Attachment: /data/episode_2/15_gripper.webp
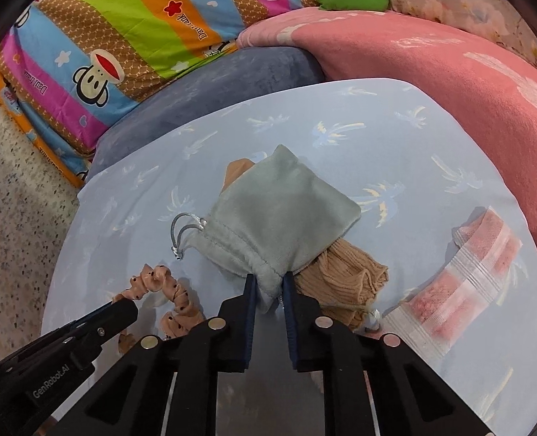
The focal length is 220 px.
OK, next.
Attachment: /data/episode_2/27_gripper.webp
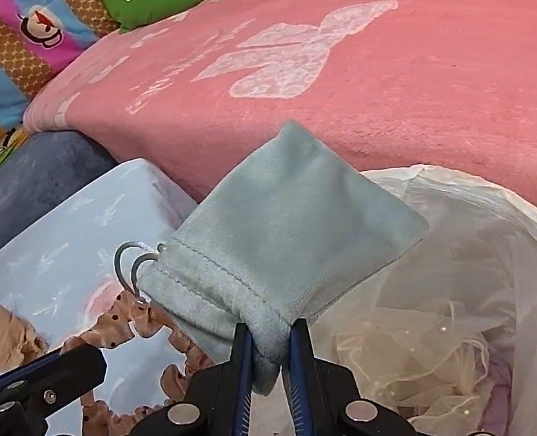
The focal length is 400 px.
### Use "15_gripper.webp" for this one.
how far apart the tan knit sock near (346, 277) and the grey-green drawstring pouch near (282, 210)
5 centimetres.

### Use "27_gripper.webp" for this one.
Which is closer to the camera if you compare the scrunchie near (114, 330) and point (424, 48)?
The scrunchie near (114, 330).

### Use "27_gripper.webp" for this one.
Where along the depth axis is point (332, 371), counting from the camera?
9 centimetres.

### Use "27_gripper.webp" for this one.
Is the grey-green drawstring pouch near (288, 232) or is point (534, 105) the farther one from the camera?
Point (534, 105).

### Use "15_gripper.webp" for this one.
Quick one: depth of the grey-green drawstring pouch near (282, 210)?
13 centimetres.

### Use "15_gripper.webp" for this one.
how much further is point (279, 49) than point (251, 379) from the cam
38 centimetres.

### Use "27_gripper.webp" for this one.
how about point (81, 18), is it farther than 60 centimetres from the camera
Yes.

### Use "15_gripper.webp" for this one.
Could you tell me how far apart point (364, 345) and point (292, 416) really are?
6 centimetres.

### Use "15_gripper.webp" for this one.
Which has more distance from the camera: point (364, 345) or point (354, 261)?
Point (354, 261).

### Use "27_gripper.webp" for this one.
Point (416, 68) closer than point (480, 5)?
Yes.

